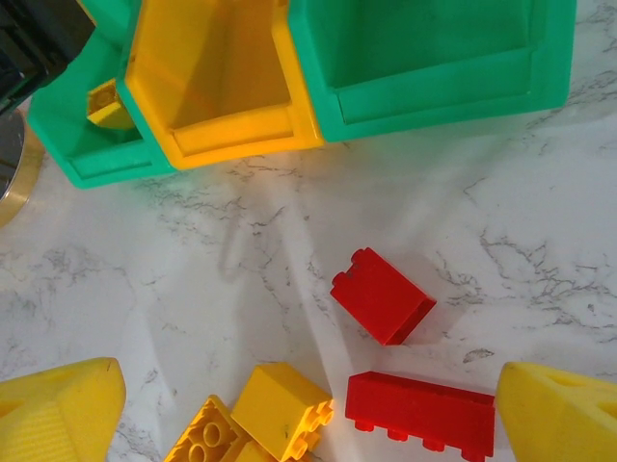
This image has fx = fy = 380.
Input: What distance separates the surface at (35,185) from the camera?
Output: 42.6 centimeters
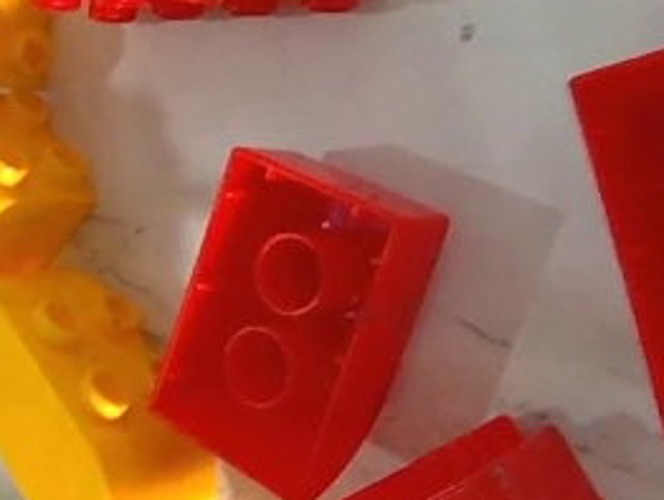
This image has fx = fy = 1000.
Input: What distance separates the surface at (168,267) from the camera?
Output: 19.4 centimeters
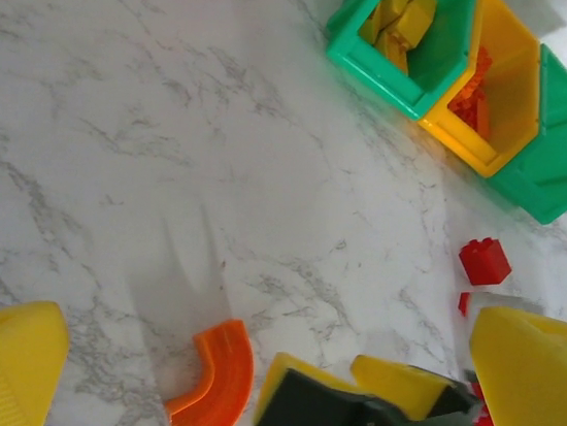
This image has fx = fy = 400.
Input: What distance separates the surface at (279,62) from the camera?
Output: 36.5 centimeters
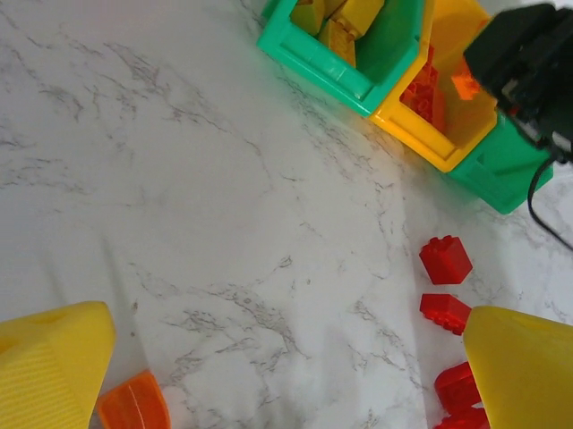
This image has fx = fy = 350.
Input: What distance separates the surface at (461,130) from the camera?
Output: 37.1 centimeters
